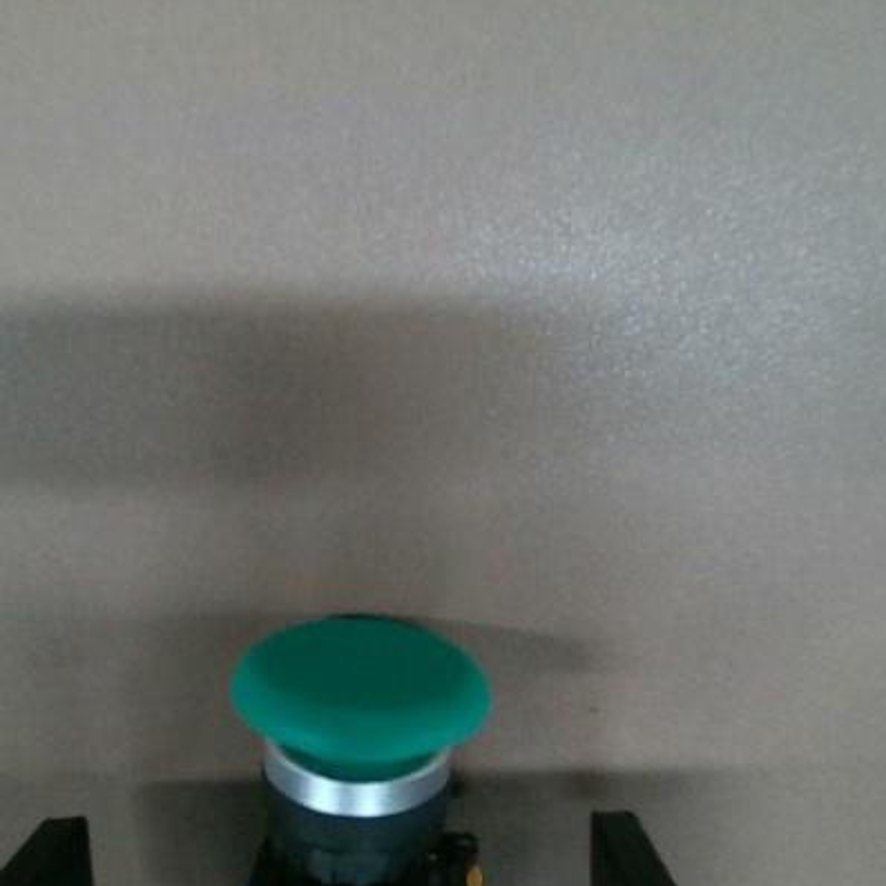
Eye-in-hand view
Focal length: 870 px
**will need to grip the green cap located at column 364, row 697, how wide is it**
The physical width of the green cap located at column 364, row 697 comes out to 0.038 metres.

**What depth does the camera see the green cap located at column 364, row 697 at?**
The camera sees the green cap located at column 364, row 697 at a depth of 0.125 metres.

